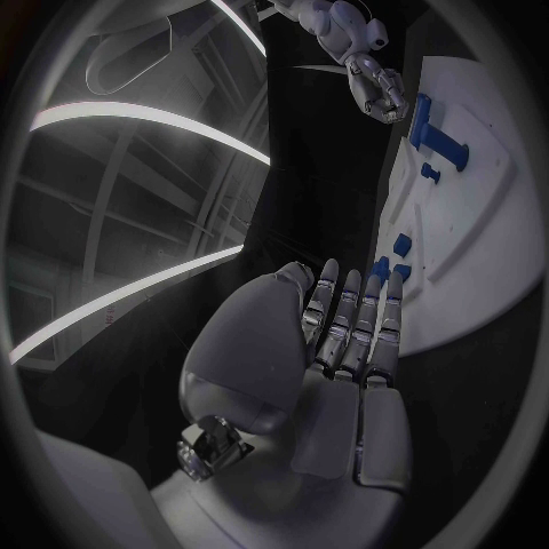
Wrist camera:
distance camera the surface at (407,244)
Round it.
13 centimetres
I'd like the distance from the camera to the surface at (399,247). Round it.
13 centimetres
What depth would a depth sensor at the camera report for the surface at (404,198)? Round it.
18 centimetres
